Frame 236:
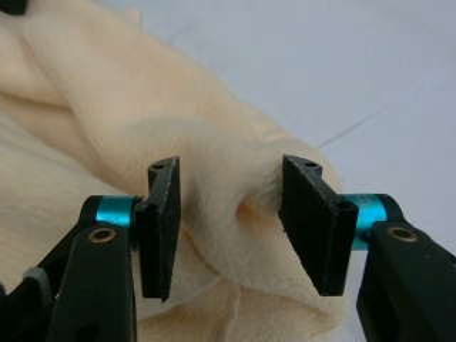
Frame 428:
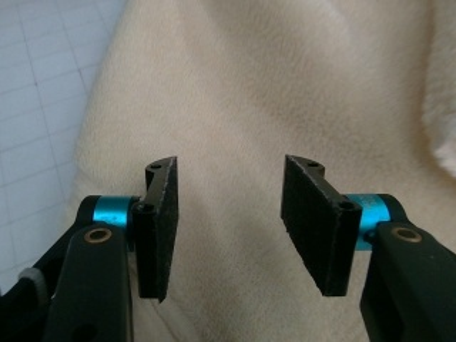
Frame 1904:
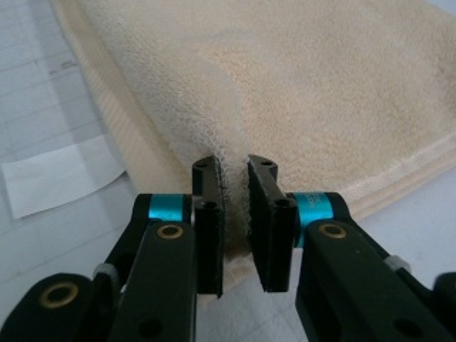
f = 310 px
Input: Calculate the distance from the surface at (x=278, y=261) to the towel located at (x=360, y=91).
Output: around 11.2 cm
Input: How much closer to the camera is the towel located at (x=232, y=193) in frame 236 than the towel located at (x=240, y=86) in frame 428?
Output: 4.2 cm
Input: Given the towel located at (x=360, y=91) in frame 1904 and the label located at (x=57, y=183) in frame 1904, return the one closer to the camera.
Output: the label
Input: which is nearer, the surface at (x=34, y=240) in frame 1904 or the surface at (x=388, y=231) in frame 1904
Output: the surface at (x=34, y=240) in frame 1904
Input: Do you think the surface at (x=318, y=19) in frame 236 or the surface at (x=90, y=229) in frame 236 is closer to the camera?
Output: the surface at (x=90, y=229) in frame 236
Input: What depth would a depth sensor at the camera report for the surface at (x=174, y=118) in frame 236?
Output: around 14.0 cm
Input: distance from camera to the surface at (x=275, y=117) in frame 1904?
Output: around 14.2 cm
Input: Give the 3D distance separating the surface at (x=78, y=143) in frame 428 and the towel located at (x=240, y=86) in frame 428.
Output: around 8.3 cm
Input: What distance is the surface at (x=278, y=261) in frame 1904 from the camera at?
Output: around 8.2 cm
